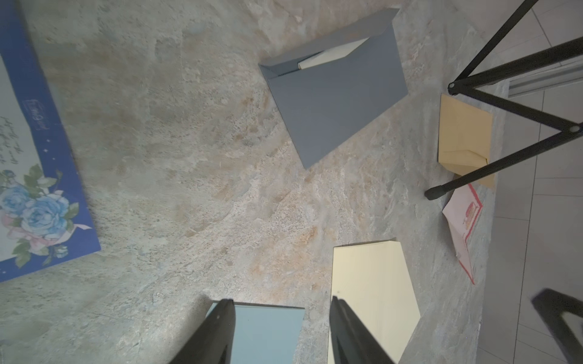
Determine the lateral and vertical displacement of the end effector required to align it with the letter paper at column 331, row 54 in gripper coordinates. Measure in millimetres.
54 millimetres right / 113 millimetres up.
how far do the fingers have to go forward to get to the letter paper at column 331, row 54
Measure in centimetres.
20.6 centimetres.
